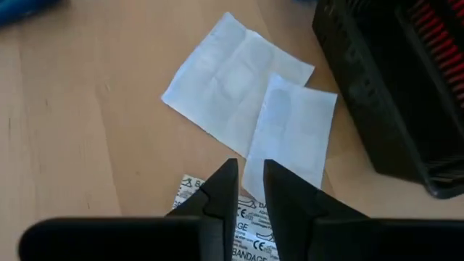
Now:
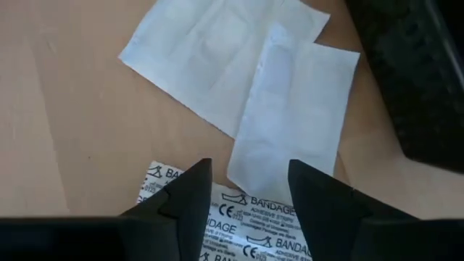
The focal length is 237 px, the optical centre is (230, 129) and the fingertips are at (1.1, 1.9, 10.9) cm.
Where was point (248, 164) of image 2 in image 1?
[257, 177]
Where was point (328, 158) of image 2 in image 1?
[316, 173]
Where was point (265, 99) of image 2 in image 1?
[268, 128]
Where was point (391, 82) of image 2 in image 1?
[360, 115]
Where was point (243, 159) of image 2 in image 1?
[252, 173]
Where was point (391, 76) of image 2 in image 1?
[359, 111]
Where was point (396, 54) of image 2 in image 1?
[360, 96]
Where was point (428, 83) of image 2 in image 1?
[381, 116]
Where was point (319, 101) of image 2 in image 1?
[307, 129]
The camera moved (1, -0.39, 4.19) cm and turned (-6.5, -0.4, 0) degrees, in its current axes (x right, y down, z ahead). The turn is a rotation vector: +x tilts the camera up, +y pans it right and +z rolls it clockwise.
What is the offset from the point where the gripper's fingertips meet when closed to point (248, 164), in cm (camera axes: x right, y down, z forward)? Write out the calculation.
In image 1: (257, 177)
Lens distortion: small
Without the rotation = (257, 177) rotated by (6.5, 0.4, 0) degrees = (258, 150)
Shift in y = 150 − 164 = -14 px
Pixels from centre = 150 − 129 = 21 px
Depth = (focal length × move down − pixels from centre × move ahead) / shift = (237 × (-0.39) − 21 × 4.19) / (-14) = (-92.43 − 87.99) / (-14) = -180.42 / (-14) = 12.9 cm
Right of the camera = (x − centre x) × depth / focal length = (248 − 230) × 12.9 / 237 = 1.0 cm
Down from the camera = (y − centre y) × depth / focal length = (164 − 129) × 12.9 / 237 = 1.9 cm
From the fingertips = (right, down, depth) − fingertips = (1.0, 1.9, 12.9) − (1.1, 1.9, 10.9) = (-0.1, 0.0, 2.0) cm
If I closed now, would that point be between the fingertips? no
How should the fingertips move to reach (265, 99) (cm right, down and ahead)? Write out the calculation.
In image 1: (268, 128)
Lens distortion: small
Without the rotation = (268, 128) rotated by (6.5, 0.4, 0) degrees = (270, 101)
Shift in x = 270 − 265 = 5 px, too small to triangulate
Depth by eye ≈ 12.8 cm
Right of the camera = (x − centre x) × depth / focal length = (265 − 230) × 12.8 / 237 = 1.9 cm
Down from the camera = (y − centre y) × depth / focal length = (99 − 129) × 12.8 / 237 = -1.6 cm
From the fingertips = (right, down, depth) − fingertips = (1.9, -1.6, 12.8) − (1.1, 1.9, 10.9) = (0.8, -3.5, 1.9) cm
If I closed now, would that point be between the fingertips? no
